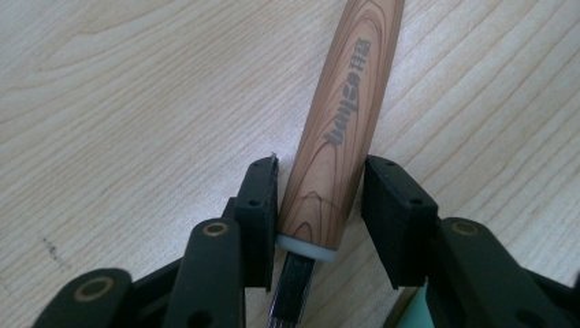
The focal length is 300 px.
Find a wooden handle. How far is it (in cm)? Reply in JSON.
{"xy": [341, 120], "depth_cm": 8.7}
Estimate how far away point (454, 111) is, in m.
0.115
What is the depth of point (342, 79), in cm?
8.9
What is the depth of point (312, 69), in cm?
12.0
